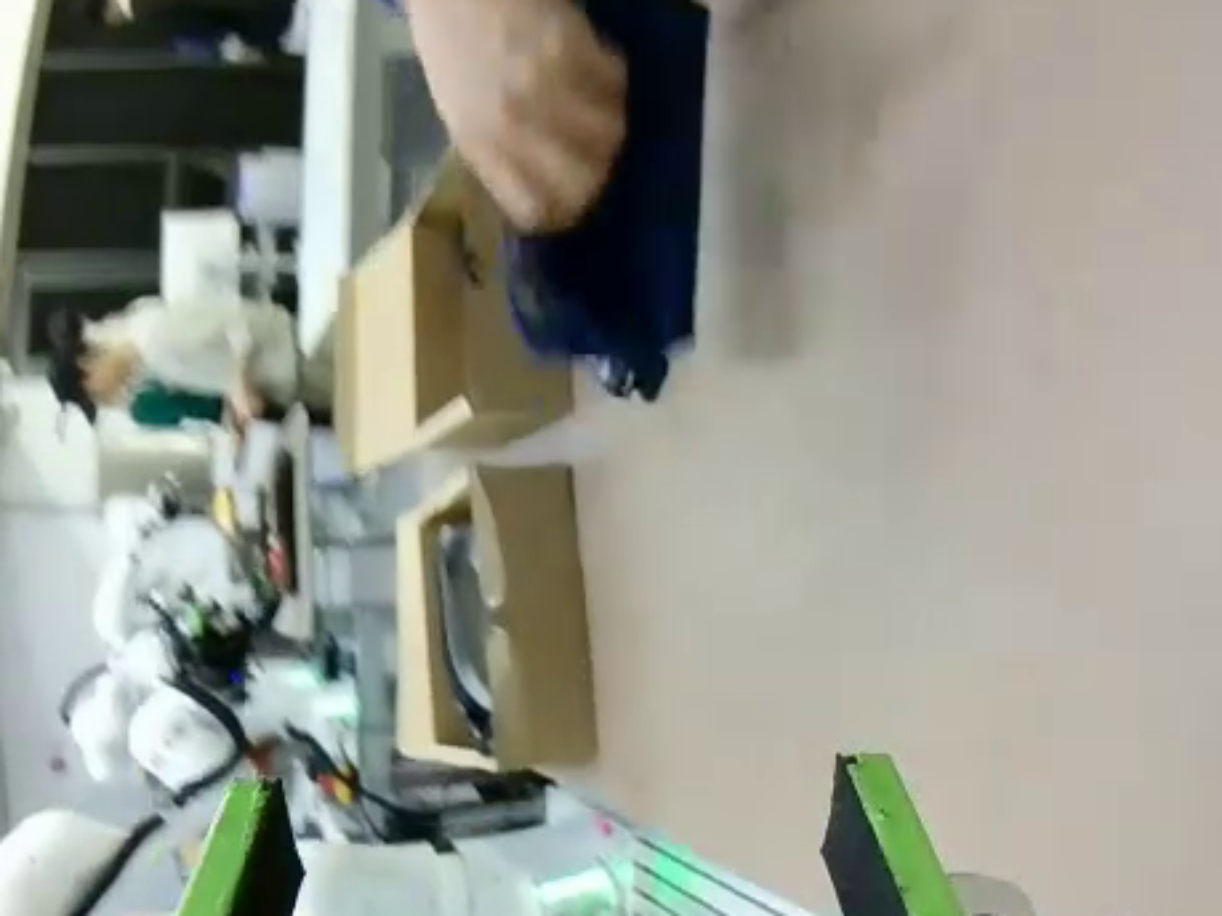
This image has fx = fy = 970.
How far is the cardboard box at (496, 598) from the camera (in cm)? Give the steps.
Physical span ≈ 23.0 cm
Opposite edges: (496, 469), (496, 768)
Apparent span = 768 - 469 = 299 px
Depth = focal length * physical span / apparent span = 970 * 23.0 / 299 = 74.6 cm
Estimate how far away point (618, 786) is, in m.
0.72
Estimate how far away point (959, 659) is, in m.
0.39
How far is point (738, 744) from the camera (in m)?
0.56
